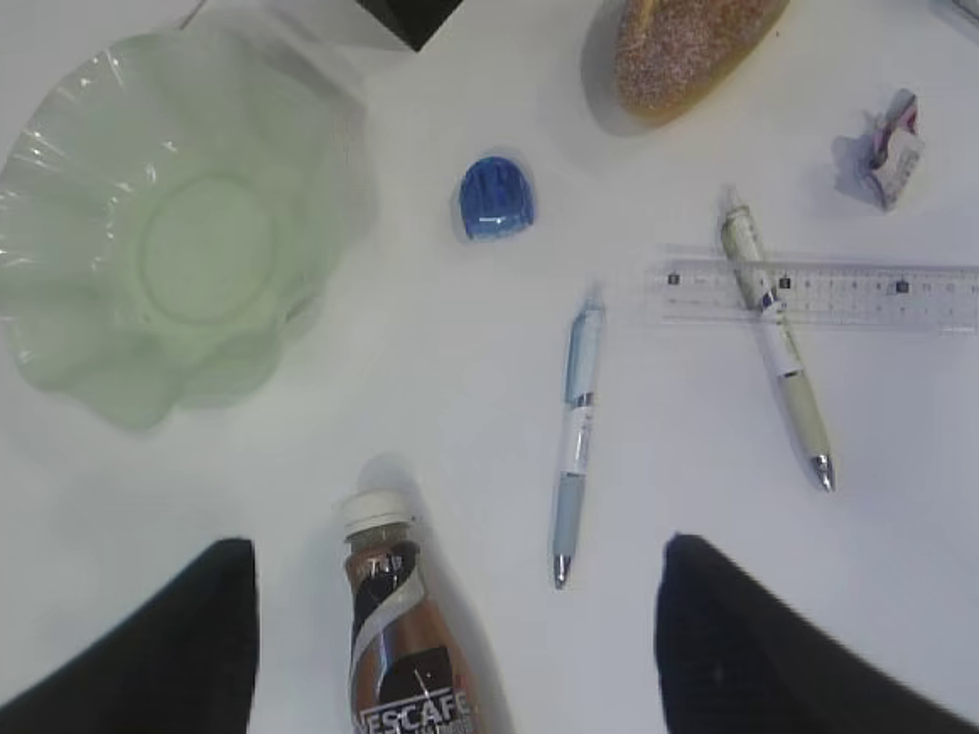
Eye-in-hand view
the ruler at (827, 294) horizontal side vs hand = right
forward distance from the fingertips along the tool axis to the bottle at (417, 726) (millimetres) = 182
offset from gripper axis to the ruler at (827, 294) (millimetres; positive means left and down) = (-174, 29)
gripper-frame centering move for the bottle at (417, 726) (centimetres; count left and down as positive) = (1.3, 19.8)
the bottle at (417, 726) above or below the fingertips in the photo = below
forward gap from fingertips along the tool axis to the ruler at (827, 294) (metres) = 0.273
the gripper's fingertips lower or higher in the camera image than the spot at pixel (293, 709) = higher
